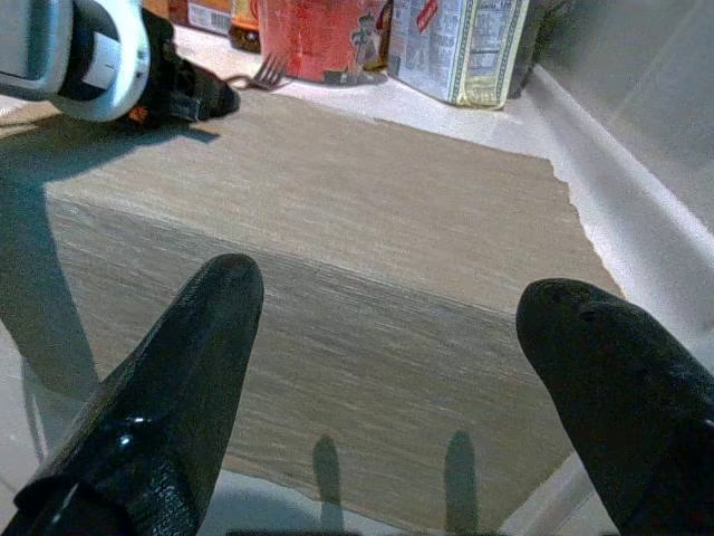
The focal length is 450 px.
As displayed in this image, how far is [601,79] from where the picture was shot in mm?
356

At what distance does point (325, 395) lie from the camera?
0.725 feet

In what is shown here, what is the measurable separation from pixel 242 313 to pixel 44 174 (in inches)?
6.60

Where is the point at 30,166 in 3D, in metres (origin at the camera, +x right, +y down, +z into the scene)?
(-0.146, -0.043, 0.200)

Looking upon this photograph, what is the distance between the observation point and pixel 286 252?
0.591 feet

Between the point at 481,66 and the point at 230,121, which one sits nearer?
the point at 230,121

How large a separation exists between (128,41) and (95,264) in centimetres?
10.1

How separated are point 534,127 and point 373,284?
1.071ft

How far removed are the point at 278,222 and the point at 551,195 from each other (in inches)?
7.05

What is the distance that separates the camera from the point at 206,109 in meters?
0.281

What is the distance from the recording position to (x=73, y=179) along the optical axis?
0.651 ft

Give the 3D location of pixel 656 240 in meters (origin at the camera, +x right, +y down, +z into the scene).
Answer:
(0.143, -0.011, 0.213)

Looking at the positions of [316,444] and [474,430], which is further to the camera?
[316,444]

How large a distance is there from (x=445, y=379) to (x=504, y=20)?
37.5 centimetres

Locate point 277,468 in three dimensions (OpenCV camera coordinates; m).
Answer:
(-0.050, 0.128, 0.280)

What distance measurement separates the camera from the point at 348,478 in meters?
0.266

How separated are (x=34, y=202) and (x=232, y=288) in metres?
0.160

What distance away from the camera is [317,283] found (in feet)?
0.593

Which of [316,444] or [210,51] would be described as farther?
[210,51]

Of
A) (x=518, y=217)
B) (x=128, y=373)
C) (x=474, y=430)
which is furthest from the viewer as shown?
(x=518, y=217)

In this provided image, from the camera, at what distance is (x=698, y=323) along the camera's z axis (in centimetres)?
16.9

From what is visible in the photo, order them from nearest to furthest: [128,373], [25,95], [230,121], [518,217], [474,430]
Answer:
[128,373], [25,95], [474,430], [518,217], [230,121]

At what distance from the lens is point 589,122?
1.145 ft
